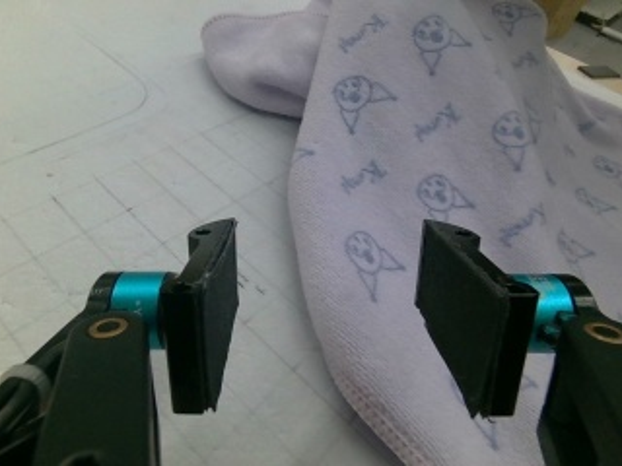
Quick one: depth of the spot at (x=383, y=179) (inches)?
about 7.4 inches
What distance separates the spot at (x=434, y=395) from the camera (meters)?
about 0.149 meters
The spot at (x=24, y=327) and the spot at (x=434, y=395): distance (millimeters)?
about 140 millimeters
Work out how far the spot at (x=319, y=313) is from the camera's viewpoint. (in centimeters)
about 15.0 centimeters
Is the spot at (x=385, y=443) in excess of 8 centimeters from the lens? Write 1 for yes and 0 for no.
1
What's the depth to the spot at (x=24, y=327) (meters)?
about 0.131 meters
